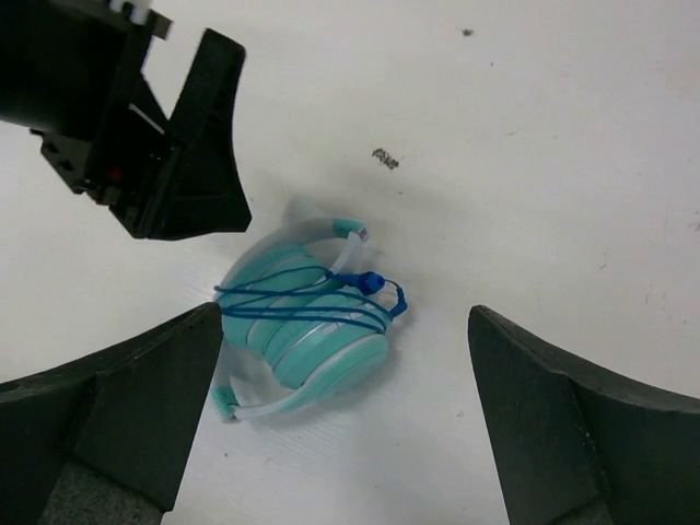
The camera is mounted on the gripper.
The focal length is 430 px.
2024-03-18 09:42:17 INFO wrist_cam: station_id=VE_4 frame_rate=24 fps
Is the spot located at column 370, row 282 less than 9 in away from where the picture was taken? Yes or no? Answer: no
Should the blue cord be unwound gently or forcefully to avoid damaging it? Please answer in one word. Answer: Gently
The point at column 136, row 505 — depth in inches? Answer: ~3.7 in
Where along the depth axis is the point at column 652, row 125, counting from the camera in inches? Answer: ~14.6 in
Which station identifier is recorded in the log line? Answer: Station VE_4
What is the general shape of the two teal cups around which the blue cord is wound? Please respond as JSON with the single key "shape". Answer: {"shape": "round"}
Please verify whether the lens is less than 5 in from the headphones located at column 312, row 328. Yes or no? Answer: no
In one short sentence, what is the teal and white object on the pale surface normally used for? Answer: It is normally used for listening to audio.
